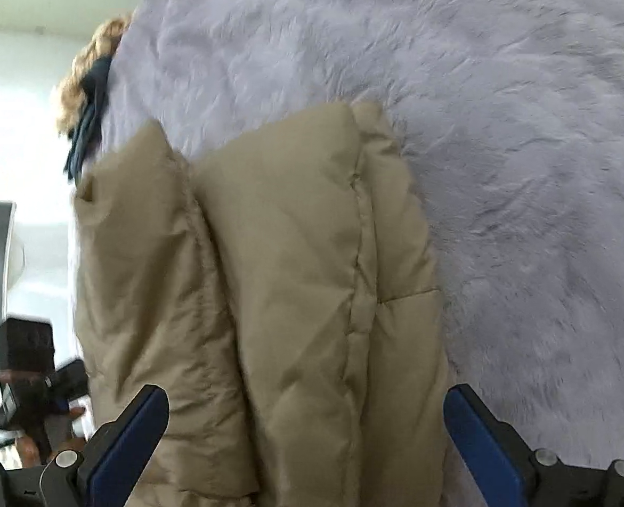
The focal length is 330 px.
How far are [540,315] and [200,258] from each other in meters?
0.154

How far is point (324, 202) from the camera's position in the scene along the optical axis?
12.7cm

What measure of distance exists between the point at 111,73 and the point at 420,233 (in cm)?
99.4

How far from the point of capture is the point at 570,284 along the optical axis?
0.109 metres

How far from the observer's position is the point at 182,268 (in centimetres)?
14.1

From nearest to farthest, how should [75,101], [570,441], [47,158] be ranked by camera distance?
[570,441] → [75,101] → [47,158]

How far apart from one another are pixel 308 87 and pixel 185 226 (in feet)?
0.544

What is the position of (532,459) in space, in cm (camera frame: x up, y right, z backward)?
(-4.8, 5.5, -5.6)

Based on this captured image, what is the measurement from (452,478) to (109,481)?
15.4 cm

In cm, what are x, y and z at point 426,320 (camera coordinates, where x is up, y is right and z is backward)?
(-2.9, 5.1, -13.8)

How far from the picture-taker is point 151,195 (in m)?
0.140

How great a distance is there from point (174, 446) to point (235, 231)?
4.05 inches

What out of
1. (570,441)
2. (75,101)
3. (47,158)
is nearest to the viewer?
(570,441)

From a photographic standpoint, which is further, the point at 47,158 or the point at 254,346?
the point at 47,158

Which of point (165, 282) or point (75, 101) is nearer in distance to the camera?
point (165, 282)

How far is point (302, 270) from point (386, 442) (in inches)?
3.43

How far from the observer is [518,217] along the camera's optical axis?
12.9 centimetres

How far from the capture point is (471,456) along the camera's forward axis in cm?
7.8

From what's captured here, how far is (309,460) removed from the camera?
0.110 m

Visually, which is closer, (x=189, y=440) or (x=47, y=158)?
(x=189, y=440)

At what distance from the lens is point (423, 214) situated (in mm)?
163

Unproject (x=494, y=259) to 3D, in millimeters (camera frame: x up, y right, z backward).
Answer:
(0, 84, -136)

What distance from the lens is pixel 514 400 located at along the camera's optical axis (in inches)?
4.66
